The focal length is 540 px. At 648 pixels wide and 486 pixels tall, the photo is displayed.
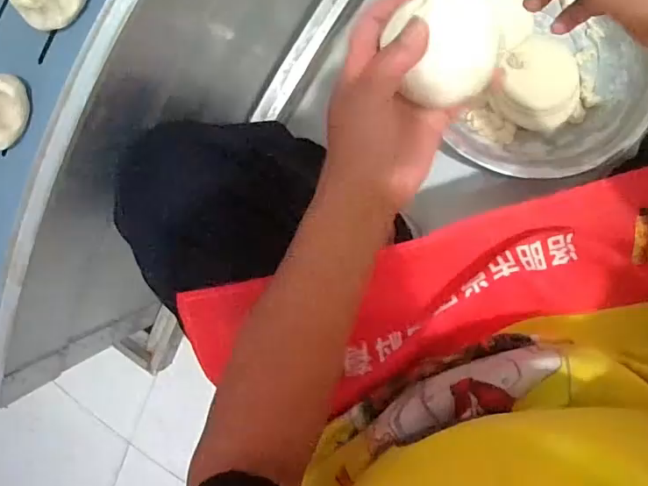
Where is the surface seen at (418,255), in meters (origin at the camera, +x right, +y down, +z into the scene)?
(0.089, 0.012, 0.501)

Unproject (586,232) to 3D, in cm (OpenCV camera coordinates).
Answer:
(24.0, -1.1, 45.1)

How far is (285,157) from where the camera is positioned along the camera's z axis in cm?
49.0

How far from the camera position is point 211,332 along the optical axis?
1.427ft

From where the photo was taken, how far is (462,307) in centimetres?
44.5

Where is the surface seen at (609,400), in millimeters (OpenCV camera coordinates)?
(205, 117, 341)

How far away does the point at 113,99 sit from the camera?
0.410 meters

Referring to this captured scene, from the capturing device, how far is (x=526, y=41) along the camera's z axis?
2.358 feet

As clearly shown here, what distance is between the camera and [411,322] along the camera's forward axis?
0.472 m

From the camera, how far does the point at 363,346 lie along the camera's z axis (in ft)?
1.502

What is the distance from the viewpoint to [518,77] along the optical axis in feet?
2.322

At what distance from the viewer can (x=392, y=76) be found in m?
0.282
